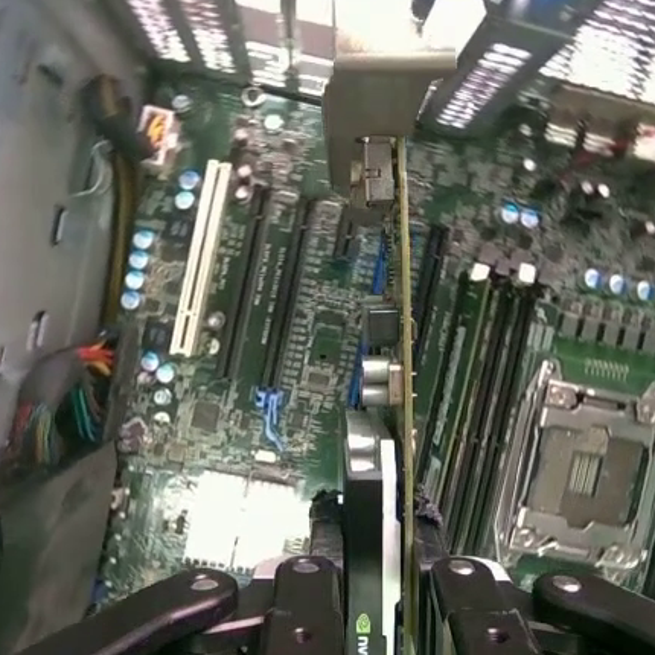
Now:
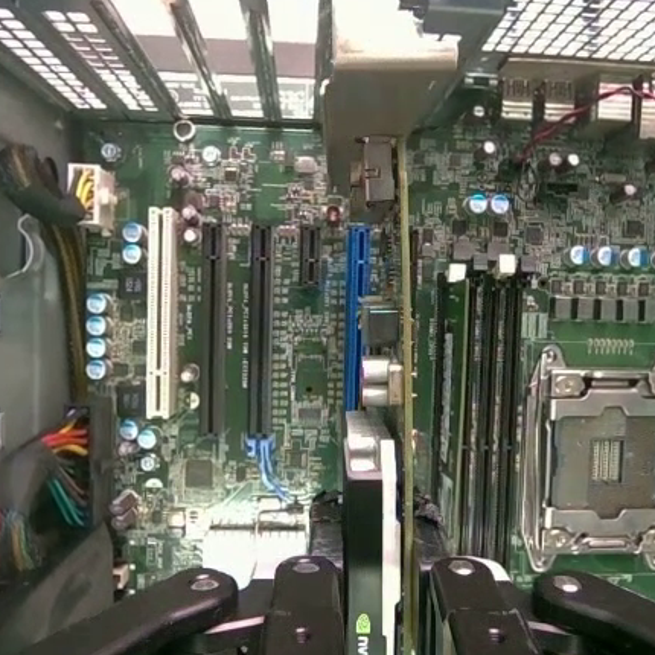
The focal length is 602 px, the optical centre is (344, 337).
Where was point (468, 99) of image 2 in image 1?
[518, 117]
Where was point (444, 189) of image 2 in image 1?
[480, 196]
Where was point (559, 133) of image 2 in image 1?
[595, 164]
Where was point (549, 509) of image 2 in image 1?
[523, 509]
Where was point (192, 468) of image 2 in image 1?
[200, 409]
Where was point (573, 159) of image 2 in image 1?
[603, 190]
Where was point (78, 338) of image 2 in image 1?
[119, 268]
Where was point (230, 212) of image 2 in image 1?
[281, 179]
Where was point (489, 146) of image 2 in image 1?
[529, 165]
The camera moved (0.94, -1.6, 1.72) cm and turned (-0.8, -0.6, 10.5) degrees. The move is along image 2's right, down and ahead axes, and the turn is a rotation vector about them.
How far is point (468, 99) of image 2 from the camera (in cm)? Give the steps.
Same point in image 1: (518, 117)
Lens distortion: small
Corrected for the turn = (518, 117) rotated by (0.8, 0.6, -10.5) degrees = (482, 78)
Disparity in y = 78 - 99 = -21 px
Pixels from centre = 78 - 337 = -259 px
Depth = (focal length * move down - pixels from centre * move ahead) / disparity = (602 * (-1.6) - (-259) * 1.72) / (-21) = (-963.2 - (-445.48)) / (-21) = -517.72 / (-21) = 24.7 cm
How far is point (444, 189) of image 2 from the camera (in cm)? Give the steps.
Same point in image 1: (480, 196)
Lens distortion: small
Corrected for the turn = (480, 196) rotated by (0.8, 0.6, -10.5) degrees = (458, 164)
Disparity in y = 164 - 189 = -25 px
Pixels from centre = 164 - 337 = -173 px
Depth = (focal length * move down - pixels from centre * move ahead) / disparity = (602 * (-1.6) - (-173) * 1.72) / (-25) = (-963.2 - (-297.56)) / (-25) = -665.64 / (-25) = 26.6 cm
